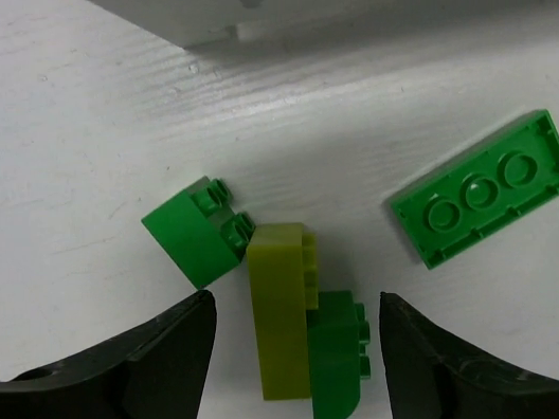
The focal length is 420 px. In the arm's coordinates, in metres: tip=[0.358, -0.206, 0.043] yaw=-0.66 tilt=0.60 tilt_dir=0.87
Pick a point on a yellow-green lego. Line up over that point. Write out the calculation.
Yellow-green lego: at (282, 250)
Spot straight below the gripper: (295, 301)
Offset right in the image ~ -0.004 m
Offset up in the image ~ 0.020 m
Image right, in the arm's axes = (cos(yaw), sin(yaw)) = (cos(-0.66), sin(-0.66)) = (0.790, -0.613)
Image up, in the arm's axes = (-sin(yaw), cos(yaw)) = (0.613, 0.790)
Move = offset right * image right + offset up * image up = -0.004 * (0.790, -0.613) + 0.020 * (0.613, 0.790) = (0.009, 0.018) m
Goal = tip + move = (0.358, -0.206) + (0.009, 0.018) = (0.367, -0.188) m
Distance to move = sqrt(0.009**2 + 0.018**2) = 0.02012 m
Lined up already (within 0.02 m)? 0.02012 >= 0.02, so no
